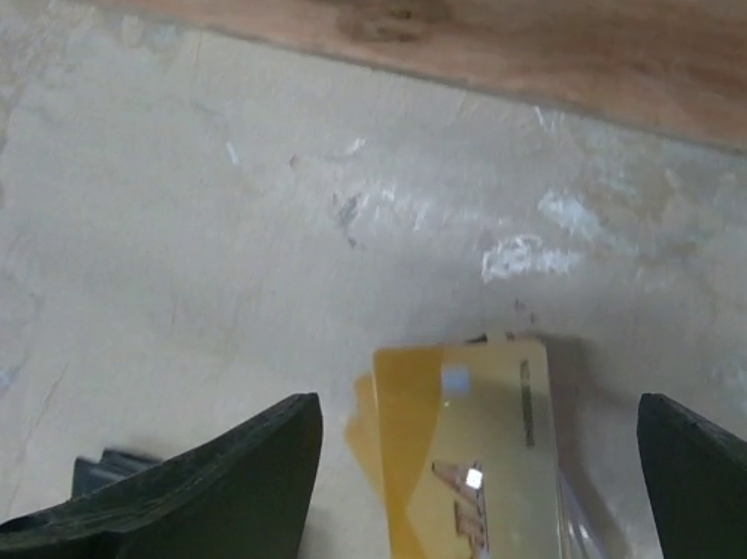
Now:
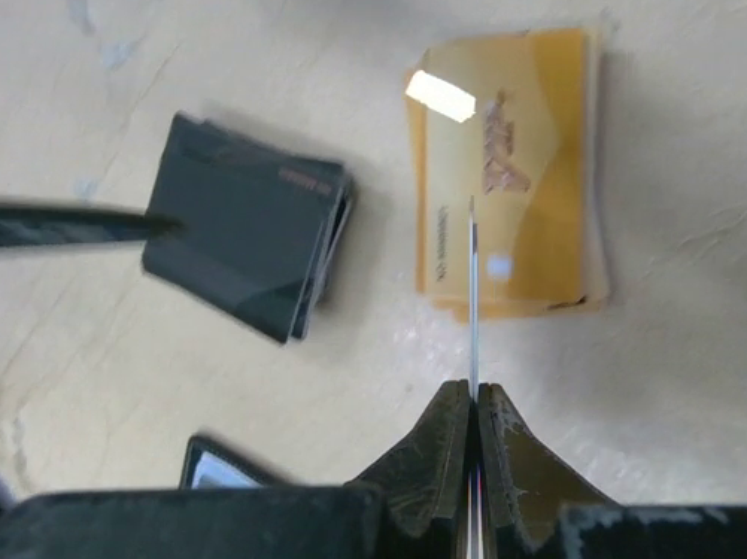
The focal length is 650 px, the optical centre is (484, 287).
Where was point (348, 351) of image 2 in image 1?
out of view
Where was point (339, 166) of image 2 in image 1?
hidden
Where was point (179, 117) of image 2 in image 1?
[81, 460]
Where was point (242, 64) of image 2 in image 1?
[141, 384]
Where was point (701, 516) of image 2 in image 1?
on the gripper
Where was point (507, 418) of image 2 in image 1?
on the gripper
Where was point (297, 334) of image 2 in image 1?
out of view
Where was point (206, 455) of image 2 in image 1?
out of view
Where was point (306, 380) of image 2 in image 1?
out of view
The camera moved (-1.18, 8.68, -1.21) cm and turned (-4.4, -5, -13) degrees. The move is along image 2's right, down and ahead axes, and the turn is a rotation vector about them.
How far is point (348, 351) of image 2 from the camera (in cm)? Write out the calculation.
Same point in image 1: out of view, so can't triangulate
Depth by eye ≈ 26.6 cm
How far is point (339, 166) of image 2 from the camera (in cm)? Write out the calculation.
Same point in image 1: hidden, so can't triangulate
Depth by eye ≈ 25.7 cm
